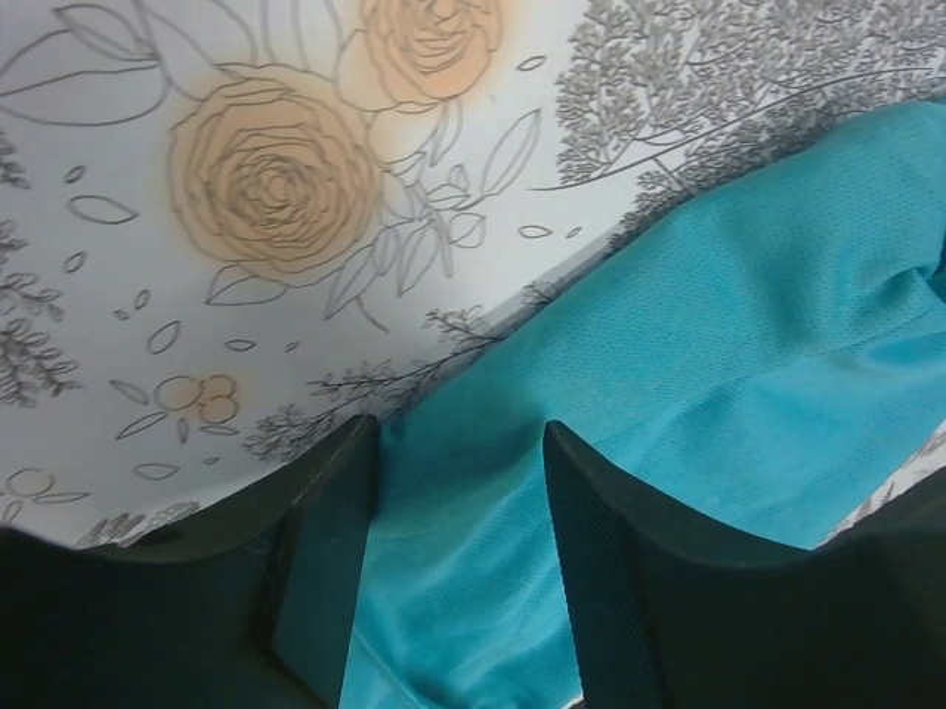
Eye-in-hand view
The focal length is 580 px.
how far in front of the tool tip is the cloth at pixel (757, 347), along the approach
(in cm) roughly 1.7 cm
